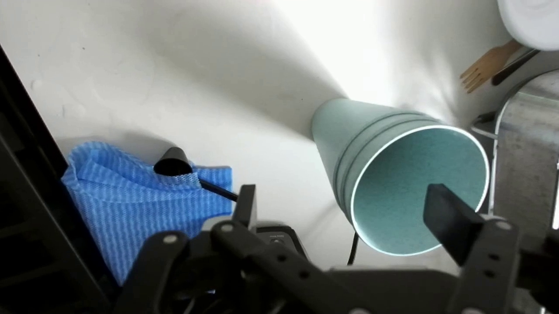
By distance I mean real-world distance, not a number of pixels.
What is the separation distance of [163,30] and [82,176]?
0.153 meters

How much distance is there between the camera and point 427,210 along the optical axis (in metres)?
0.159

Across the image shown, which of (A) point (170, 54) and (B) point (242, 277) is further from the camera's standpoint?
(A) point (170, 54)

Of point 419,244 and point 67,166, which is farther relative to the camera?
point 67,166

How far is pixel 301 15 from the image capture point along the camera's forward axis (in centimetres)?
29.3

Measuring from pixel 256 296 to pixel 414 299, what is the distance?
0.045 m

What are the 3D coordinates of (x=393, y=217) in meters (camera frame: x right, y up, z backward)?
(0.082, -0.043, -0.237)

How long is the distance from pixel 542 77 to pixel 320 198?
0.239 m

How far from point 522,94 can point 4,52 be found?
0.451 metres

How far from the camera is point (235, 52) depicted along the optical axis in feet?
0.970

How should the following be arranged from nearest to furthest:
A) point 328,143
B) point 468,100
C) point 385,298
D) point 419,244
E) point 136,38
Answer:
point 385,298 < point 419,244 < point 328,143 < point 136,38 < point 468,100

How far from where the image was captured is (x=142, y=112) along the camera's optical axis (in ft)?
0.992

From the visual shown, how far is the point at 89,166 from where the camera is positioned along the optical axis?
290 millimetres

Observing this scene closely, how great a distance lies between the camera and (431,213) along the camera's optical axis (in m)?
0.156

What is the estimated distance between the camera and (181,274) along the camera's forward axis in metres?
0.102

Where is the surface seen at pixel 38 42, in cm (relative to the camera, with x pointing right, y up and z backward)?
(-20.2, 9.8, -26.7)

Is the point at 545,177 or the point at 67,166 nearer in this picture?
the point at 545,177

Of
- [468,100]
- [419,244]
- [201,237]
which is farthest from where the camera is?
[468,100]

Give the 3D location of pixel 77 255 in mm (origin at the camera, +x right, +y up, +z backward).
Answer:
(-198, -93, -311)

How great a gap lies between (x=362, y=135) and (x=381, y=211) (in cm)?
6.9

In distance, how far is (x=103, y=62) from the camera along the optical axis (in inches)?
11.05

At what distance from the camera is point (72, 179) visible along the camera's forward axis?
293 millimetres

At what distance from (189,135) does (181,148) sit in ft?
0.052
